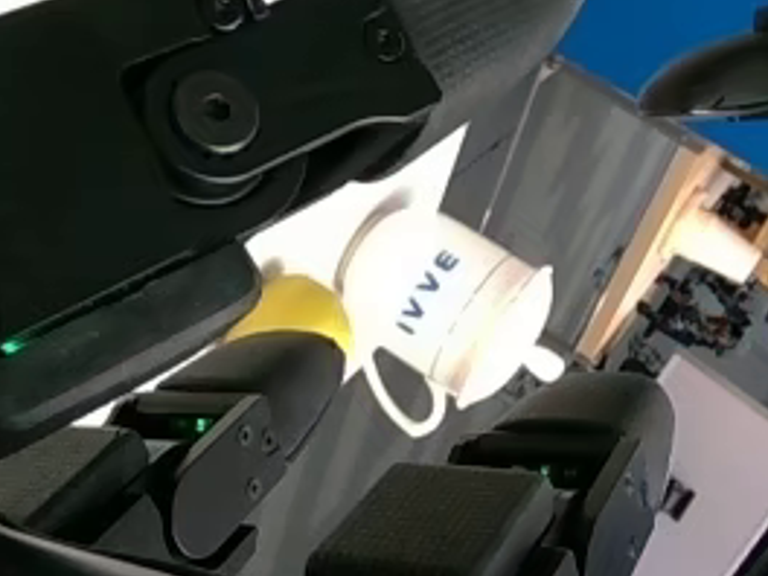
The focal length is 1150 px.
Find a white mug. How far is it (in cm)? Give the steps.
Position in the image: (437, 298)
Opposite edges: (342, 280), (515, 370)
Size in pixels = sqrt((515 - 342)^2 + (370 - 280)^2) = 195 px
True size ≈ 10.8 cm
Distance = focal length * true size / size in pixels = 1150 * 10.8 / 195 = 63.7 cm
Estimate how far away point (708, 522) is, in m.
1.622
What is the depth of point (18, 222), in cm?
7.6
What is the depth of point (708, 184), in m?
1.461
